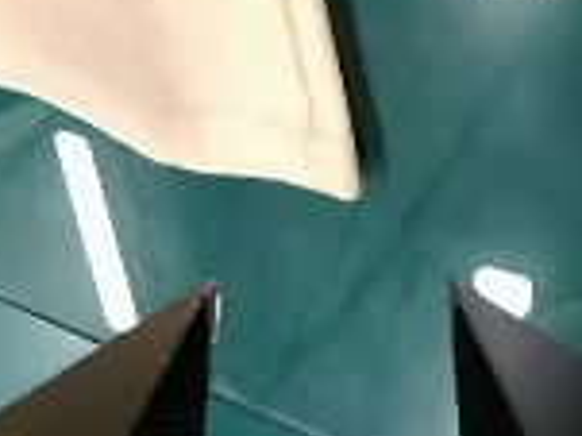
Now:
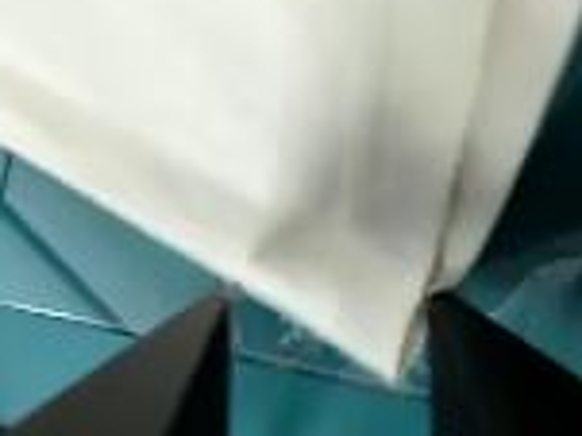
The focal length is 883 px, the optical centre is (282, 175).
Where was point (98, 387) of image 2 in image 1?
on the gripper
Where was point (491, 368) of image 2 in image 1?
on the gripper
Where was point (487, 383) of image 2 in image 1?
on the gripper
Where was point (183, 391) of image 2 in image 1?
on the gripper
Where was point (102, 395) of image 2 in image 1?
on the gripper
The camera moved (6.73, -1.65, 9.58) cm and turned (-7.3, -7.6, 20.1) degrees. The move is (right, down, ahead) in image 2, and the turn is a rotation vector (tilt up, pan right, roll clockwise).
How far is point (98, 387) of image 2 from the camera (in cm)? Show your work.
In image 1: it moves with the camera, so can't triangulate
Depth ≈ 12.0 cm
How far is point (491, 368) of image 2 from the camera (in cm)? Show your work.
In image 1: it moves with the camera, so can't triangulate
Depth ≈ 13.6 cm
